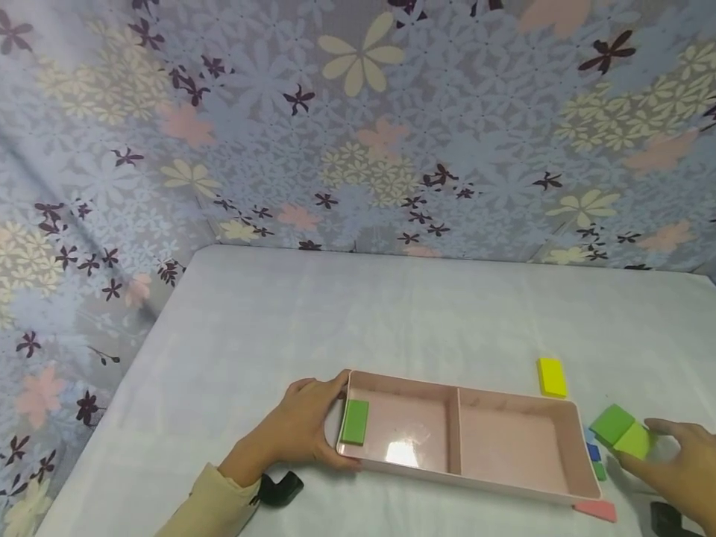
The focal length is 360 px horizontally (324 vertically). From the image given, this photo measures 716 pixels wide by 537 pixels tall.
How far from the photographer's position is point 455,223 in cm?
63.0

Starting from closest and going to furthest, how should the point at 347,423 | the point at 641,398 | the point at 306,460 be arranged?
the point at 306,460 < the point at 347,423 < the point at 641,398

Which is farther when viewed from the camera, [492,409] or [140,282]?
[140,282]

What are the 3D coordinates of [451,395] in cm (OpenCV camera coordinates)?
(13.4, 20.3, 52.9)

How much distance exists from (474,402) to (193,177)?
585 mm

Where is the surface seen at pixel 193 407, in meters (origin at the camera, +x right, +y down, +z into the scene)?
(-0.238, 0.223, 0.507)

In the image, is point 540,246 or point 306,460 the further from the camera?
point 540,246

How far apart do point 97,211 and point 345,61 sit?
43.7 cm

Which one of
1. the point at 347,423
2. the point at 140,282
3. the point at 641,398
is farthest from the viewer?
the point at 140,282

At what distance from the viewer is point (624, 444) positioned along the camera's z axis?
493mm

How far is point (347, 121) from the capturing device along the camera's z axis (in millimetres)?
459

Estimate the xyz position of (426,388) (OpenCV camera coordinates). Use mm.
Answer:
(100, 195, 534)

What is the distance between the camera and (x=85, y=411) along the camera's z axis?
52.2 cm

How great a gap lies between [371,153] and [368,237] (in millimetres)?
220

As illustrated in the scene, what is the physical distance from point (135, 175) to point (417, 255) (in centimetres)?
53.0

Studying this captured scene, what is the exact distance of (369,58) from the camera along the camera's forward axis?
0.388 meters

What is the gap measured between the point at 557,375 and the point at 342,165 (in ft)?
1.554

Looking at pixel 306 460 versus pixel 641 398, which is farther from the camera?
pixel 641 398

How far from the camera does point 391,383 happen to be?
53.0 centimetres

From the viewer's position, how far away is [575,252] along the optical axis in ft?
2.275

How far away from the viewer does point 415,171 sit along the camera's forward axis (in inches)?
20.67

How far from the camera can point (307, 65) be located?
0.404m

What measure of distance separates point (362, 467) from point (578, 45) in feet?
1.796
